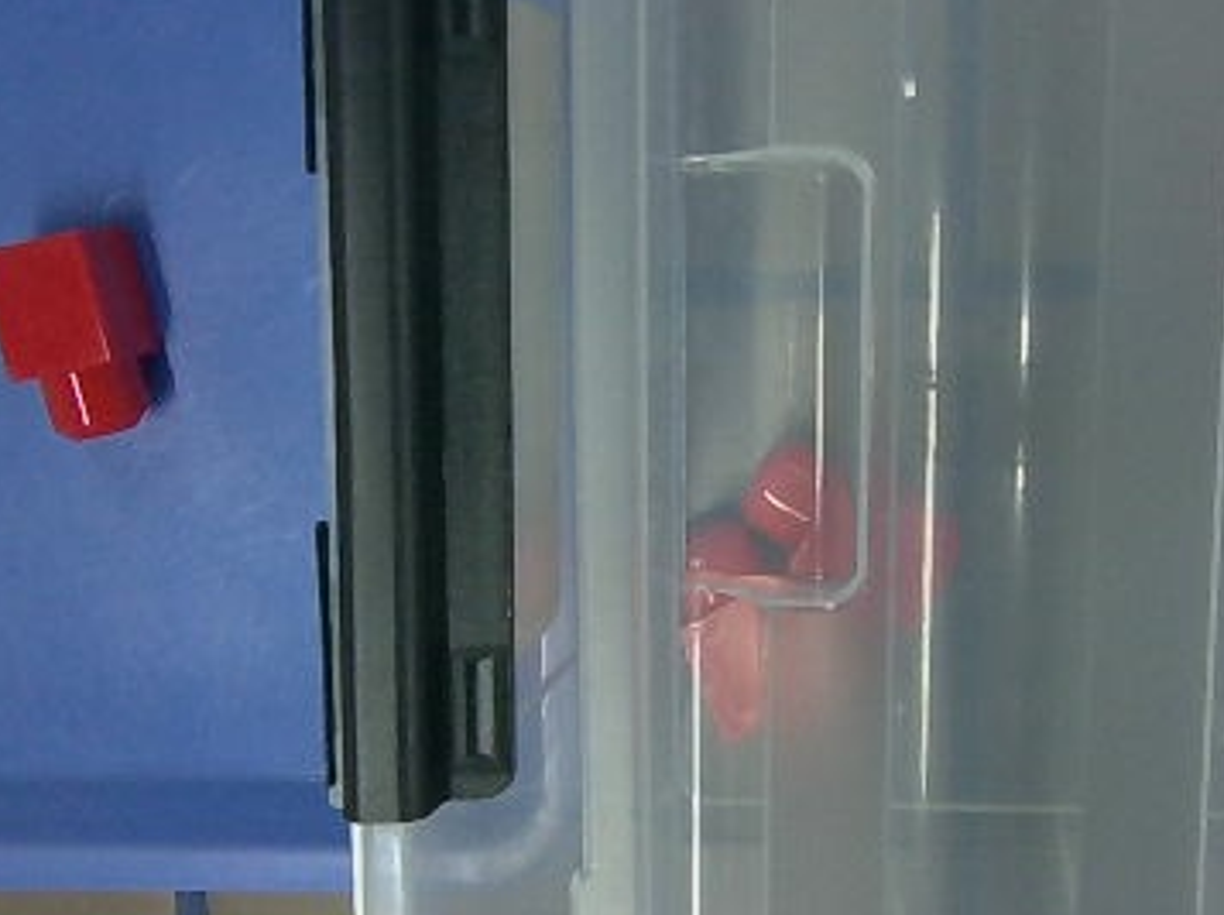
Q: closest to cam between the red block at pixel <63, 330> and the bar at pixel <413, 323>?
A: the bar
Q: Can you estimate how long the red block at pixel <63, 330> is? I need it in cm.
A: 5.8 cm
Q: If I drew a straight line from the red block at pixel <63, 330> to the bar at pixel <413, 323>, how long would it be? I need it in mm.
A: 194 mm
